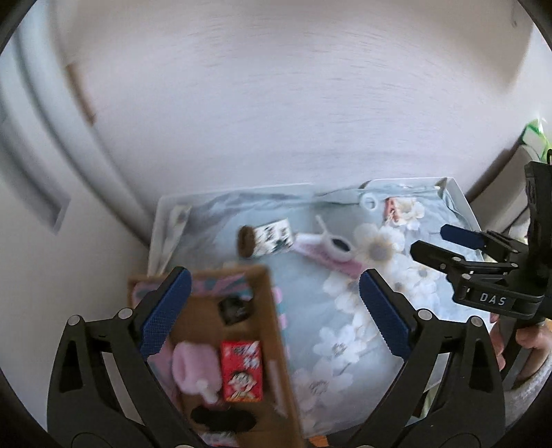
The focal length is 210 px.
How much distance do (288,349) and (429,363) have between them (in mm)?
250

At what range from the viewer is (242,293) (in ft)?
0.910

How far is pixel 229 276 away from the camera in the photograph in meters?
0.231

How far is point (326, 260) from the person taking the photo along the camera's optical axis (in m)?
0.319

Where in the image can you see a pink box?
[348,265]

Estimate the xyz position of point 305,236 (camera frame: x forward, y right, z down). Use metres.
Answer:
(0.333, 0.049, 0.015)

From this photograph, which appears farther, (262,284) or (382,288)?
(262,284)

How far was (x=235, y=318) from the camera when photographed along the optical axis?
27.4 centimetres

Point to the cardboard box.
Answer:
(273, 331)

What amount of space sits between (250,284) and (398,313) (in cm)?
20.7

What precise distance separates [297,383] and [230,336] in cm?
11.6

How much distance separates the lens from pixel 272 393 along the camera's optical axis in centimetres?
22.4

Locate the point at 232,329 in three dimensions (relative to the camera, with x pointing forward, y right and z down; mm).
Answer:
(269, -60, 144)

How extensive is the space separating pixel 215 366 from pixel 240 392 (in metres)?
0.049

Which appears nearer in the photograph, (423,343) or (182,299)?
(423,343)

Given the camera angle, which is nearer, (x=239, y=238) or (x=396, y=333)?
(x=396, y=333)

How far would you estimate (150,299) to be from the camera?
0.077 m

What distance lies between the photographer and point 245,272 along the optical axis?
0.231m

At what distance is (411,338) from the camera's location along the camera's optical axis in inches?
2.38
